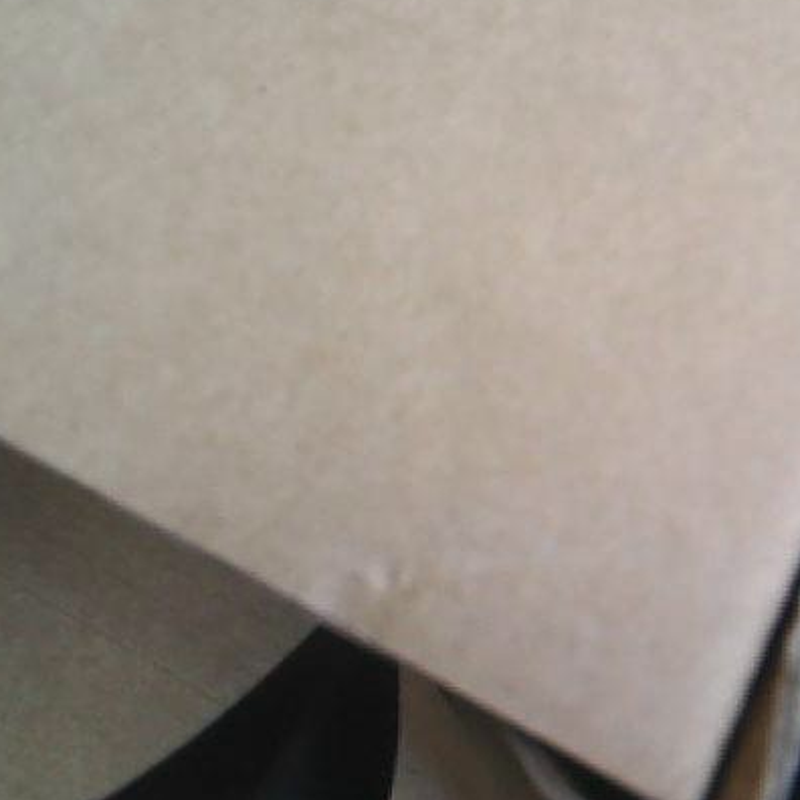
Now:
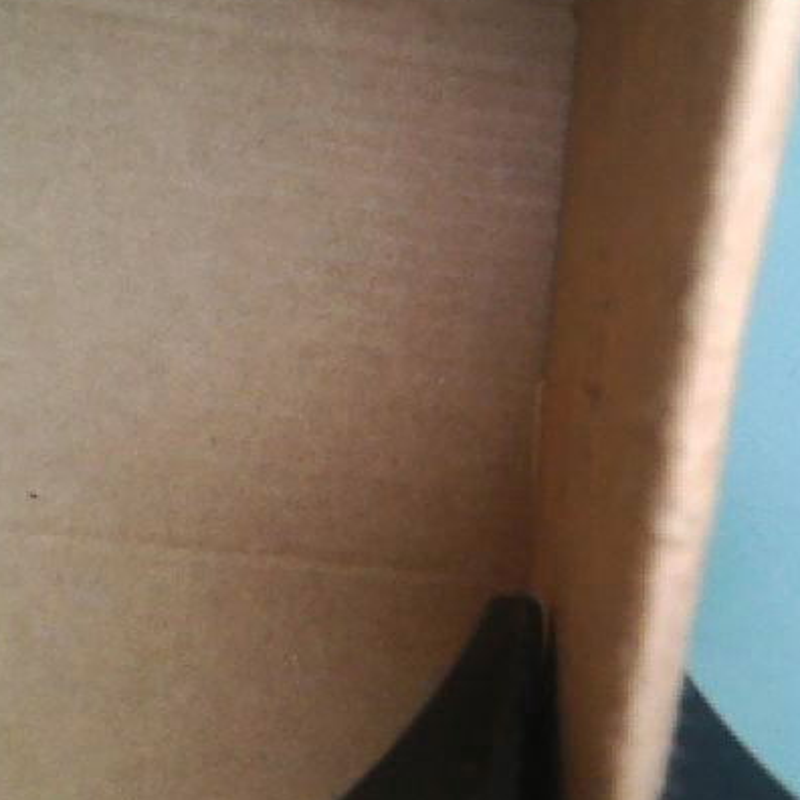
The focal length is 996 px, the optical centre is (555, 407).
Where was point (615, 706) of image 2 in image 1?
on the gripper
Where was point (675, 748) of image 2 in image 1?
on the gripper
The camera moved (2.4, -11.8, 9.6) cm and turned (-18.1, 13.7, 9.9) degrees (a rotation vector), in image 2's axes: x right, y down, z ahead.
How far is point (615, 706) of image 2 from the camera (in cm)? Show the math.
Match in image 1: it moves with the camera, so can't triangulate
Depth ≈ 7.9 cm
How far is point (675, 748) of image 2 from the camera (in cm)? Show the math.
Match in image 1: it moves with the camera, so can't triangulate
Depth ≈ 8.4 cm
